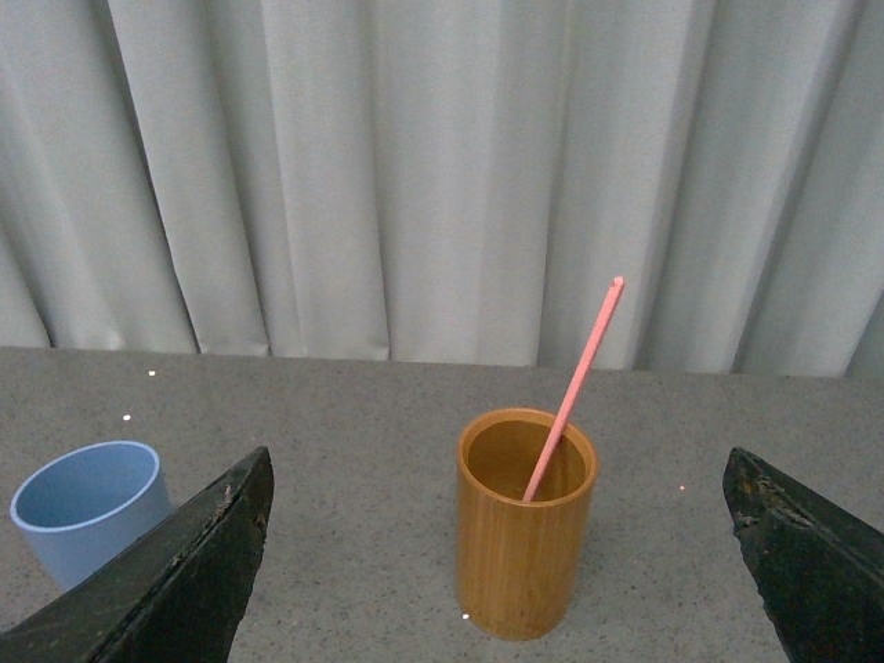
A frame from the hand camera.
Prompt: In which lateral direction, left or right, does the chopstick at (573, 386) sit relative to the gripper?
Response: right

Prompt: What is the distance between the camera and the chopstick at (573, 386) (cm)? Roughly is fine.
Response: 33 centimeters

